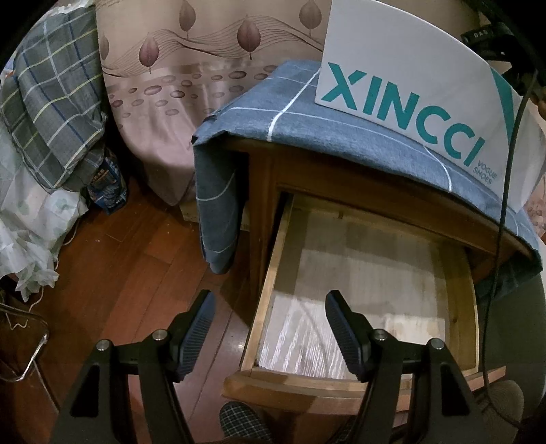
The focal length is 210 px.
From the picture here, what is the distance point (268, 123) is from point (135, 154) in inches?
21.94

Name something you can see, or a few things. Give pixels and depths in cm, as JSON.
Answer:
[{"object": "bare wooden drawer", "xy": [266, 290], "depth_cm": 21.9}]

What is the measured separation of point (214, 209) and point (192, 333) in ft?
0.500

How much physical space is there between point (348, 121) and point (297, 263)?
222 mm

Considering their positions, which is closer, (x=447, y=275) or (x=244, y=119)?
(x=244, y=119)

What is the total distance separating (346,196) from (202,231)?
17.4cm

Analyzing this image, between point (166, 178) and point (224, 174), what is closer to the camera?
point (224, 174)

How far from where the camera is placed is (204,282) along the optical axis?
55.4 centimetres

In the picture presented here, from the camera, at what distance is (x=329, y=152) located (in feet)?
0.366

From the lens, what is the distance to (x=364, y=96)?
0.432ft

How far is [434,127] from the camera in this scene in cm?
12.1

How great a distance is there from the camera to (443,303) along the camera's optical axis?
0.278 metres

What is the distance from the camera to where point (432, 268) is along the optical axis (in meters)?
0.320

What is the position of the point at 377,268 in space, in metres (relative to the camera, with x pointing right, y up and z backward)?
(0.180, -0.057, -0.316)

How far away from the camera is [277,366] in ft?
0.750

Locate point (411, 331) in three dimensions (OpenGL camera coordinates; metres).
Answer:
(0.229, -0.154, -0.254)

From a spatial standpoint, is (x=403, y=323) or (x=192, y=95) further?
(x=192, y=95)

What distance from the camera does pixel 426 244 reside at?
1.151ft
